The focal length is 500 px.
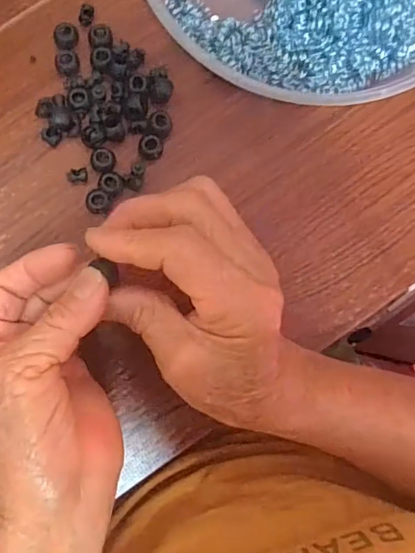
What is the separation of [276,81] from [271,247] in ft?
0.344

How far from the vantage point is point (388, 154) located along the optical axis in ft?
1.112

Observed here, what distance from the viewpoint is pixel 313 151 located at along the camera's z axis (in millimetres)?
330

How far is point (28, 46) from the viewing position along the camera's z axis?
302 millimetres

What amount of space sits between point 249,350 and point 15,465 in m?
0.106

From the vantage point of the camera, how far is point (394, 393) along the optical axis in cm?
28.9

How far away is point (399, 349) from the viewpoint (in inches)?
25.60

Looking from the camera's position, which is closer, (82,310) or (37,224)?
(82,310)

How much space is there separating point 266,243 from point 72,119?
0.476ft

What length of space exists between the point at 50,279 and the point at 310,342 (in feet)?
0.554

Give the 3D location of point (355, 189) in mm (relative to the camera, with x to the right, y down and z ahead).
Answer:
(92, -57, 334)

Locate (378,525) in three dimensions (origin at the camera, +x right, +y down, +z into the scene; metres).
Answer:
(0.082, 0.122, 0.270)

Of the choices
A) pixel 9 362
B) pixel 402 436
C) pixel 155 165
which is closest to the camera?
pixel 9 362

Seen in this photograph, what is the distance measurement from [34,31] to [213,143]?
0.452ft

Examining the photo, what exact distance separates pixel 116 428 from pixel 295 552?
0.361 feet

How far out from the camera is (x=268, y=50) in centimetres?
31.5

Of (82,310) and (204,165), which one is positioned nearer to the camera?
(82,310)

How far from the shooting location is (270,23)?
317mm

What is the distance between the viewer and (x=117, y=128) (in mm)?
297

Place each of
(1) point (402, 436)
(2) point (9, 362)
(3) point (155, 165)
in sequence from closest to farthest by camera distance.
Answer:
(2) point (9, 362), (1) point (402, 436), (3) point (155, 165)

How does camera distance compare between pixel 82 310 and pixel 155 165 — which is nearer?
pixel 82 310

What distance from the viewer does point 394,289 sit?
33.4cm

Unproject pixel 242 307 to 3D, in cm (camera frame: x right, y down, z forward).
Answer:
(1.2, 1.2, 20.3)
